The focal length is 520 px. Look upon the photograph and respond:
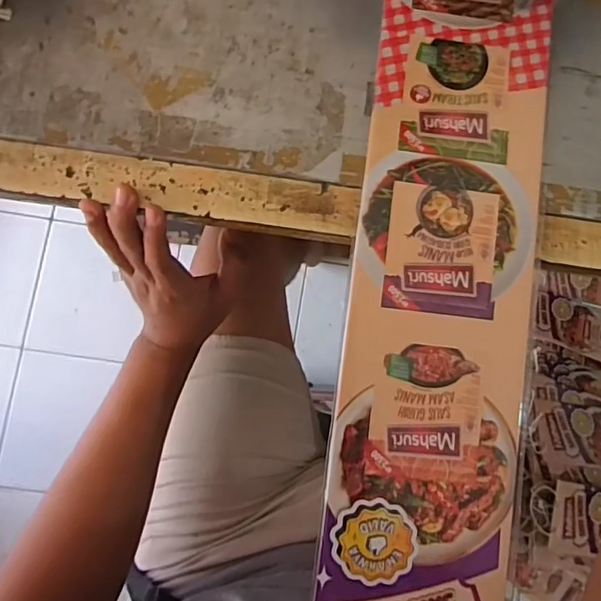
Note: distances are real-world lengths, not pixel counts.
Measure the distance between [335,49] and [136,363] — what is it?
308 millimetres

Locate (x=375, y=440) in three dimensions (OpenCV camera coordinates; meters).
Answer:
(0.051, 0.093, 0.351)

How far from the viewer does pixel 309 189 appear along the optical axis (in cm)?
36.3

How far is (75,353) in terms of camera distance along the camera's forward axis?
53.14 inches

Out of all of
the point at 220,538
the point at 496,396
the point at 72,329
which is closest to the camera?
the point at 496,396

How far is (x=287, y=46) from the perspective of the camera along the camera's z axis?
1.198 ft

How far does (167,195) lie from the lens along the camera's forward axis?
36.6cm

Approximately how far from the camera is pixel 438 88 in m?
0.356

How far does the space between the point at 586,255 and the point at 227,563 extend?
0.430 metres

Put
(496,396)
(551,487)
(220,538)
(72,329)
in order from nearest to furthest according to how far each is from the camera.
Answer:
(496,396)
(220,538)
(551,487)
(72,329)

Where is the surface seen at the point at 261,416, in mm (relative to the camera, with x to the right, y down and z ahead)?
(-39, 121, 567)

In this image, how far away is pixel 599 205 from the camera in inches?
13.77

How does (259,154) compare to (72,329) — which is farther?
(72,329)

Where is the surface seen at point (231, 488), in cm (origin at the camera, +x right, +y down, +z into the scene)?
(-6.8, 19.0, 55.5)

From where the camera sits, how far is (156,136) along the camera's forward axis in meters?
0.365

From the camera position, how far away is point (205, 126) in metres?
0.364

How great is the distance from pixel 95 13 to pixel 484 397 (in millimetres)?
381

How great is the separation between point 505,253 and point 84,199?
0.959 ft

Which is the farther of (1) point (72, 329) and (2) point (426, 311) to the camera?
(1) point (72, 329)

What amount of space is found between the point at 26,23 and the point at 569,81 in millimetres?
388

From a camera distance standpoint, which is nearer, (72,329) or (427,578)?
(427,578)

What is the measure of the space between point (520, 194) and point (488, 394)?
14.1 centimetres

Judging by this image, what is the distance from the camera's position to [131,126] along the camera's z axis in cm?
36.5
